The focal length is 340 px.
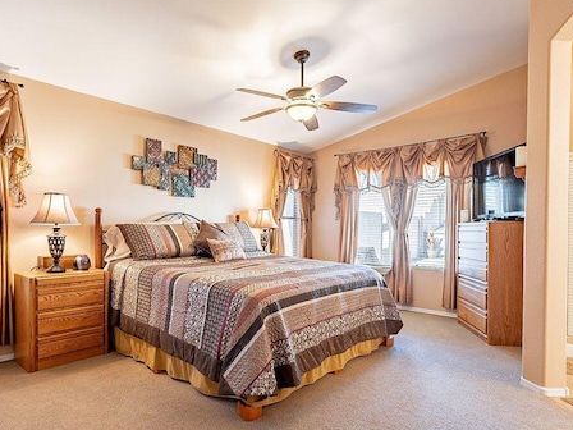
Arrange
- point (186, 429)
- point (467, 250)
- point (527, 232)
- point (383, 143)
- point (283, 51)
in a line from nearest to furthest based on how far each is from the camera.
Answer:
point (186, 429)
point (527, 232)
point (283, 51)
point (467, 250)
point (383, 143)

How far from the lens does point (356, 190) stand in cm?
550

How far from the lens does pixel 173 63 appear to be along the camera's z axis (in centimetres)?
320

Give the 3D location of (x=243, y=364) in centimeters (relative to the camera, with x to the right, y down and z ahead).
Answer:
(-26, 90, 197)

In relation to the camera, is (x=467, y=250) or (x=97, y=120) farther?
(x=467, y=250)

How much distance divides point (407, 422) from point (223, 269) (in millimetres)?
1689

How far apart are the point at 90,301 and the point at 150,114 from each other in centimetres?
224

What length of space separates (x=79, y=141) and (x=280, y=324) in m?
2.81

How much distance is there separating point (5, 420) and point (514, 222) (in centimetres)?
449

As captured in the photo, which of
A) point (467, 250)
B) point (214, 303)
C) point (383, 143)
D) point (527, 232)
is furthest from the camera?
point (383, 143)

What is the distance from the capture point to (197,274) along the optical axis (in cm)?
255

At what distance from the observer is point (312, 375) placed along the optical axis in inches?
97.2

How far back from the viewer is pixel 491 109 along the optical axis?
4502 mm

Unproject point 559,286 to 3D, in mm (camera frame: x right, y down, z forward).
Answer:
(1898, 509, 2506)

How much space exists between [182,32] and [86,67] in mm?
996

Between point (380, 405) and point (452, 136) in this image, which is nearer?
point (380, 405)

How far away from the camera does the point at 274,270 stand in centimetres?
285

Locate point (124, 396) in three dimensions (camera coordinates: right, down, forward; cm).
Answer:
(-114, 127, 221)

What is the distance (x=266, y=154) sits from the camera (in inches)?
216

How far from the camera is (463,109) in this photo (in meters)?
4.72

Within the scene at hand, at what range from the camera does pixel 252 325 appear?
2016mm

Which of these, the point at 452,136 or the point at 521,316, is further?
the point at 452,136

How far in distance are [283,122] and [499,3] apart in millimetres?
2580
